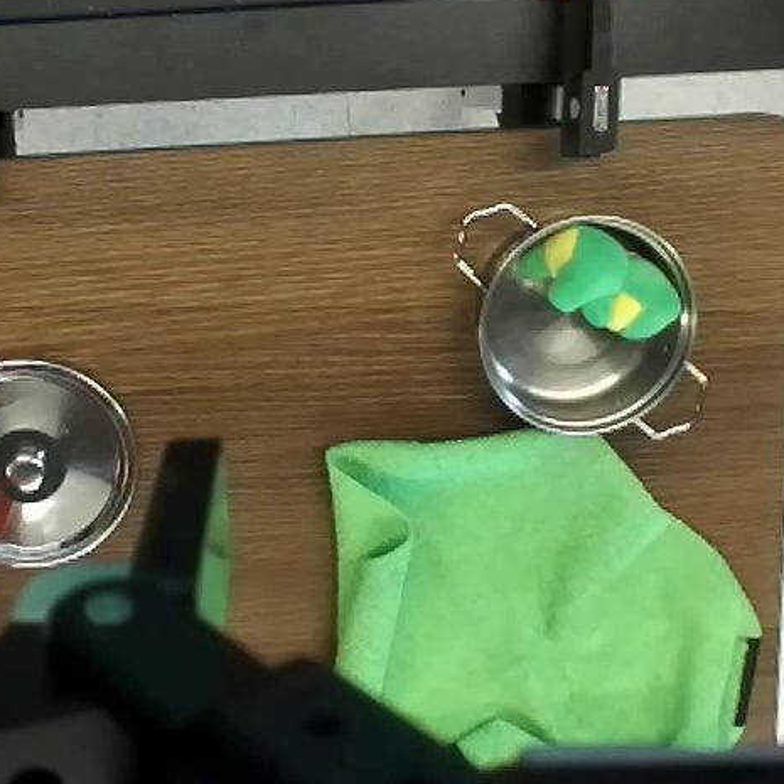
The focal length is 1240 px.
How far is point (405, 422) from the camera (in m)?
0.557
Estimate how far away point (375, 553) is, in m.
0.544
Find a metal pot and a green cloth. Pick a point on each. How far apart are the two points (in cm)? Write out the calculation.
Metal pot: at (584, 380), depth ~ 54.1 cm
Green cloth: at (547, 612), depth ~ 57.4 cm
Difference across the image ~ 11.0 cm
Depth difference = 57.4 - 54.1 = 3.3 cm
Distance = sqrt(difference across the image**2 + depth difference**2) = sqrt(11.0**2 + 3.3**2) = 11.5 cm
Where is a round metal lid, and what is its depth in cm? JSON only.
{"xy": [22, 447], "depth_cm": 53.5}
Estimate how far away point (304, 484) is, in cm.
56.0
